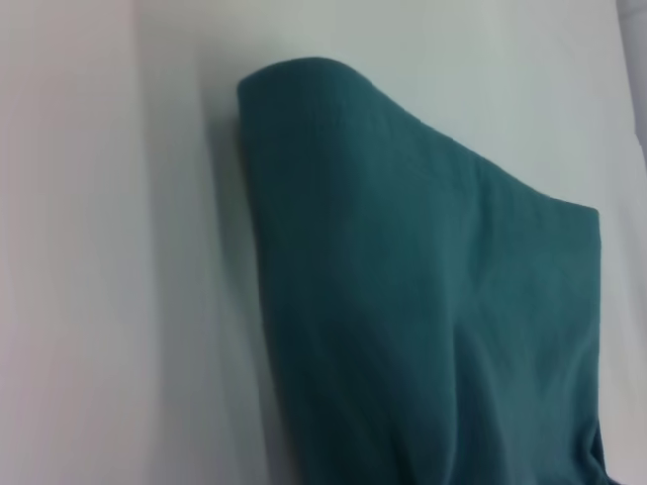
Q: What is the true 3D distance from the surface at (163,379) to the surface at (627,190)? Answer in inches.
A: about 25.4 in
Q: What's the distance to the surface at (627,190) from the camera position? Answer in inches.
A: about 26.9 in
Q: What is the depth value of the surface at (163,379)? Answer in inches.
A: about 6.7 in
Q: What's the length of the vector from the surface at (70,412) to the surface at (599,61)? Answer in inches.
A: about 28.0 in
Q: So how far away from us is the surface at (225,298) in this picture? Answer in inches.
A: about 7.6 in
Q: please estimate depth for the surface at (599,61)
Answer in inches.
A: about 27.5 in
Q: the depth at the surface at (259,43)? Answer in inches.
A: about 9.1 in
